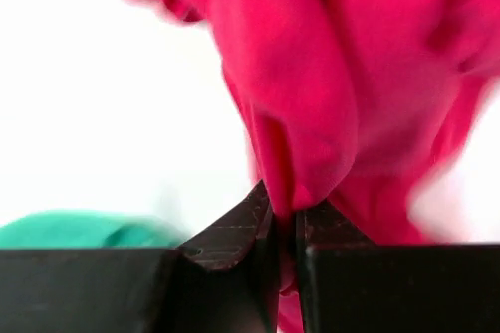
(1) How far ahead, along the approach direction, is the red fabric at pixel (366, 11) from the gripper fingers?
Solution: 0.9 centimeters more.
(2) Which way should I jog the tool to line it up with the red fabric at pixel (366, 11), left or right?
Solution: Right!
